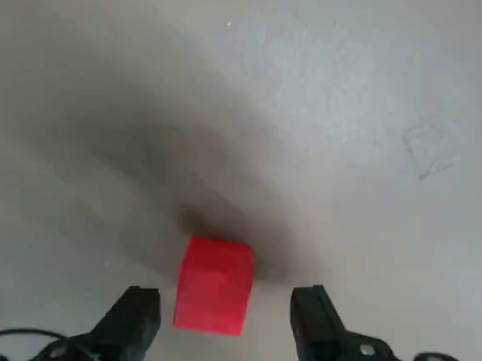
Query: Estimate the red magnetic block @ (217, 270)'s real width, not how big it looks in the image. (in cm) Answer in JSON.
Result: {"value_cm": 3.3}
